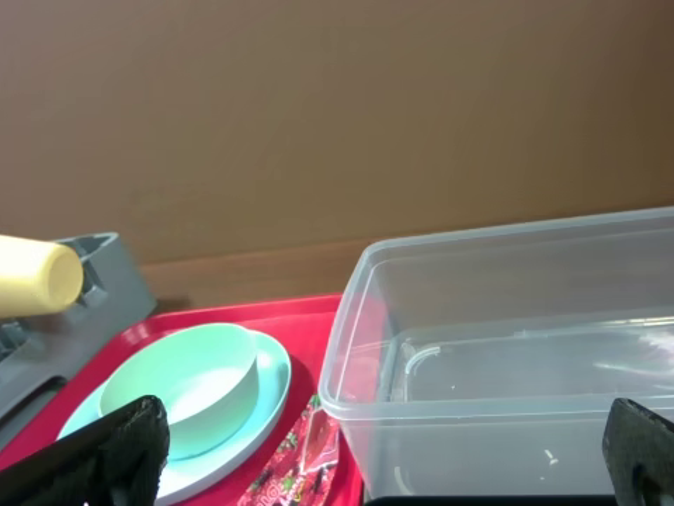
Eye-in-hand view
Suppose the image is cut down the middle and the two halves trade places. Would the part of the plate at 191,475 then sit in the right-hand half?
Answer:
yes
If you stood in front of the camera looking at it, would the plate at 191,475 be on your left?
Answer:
no
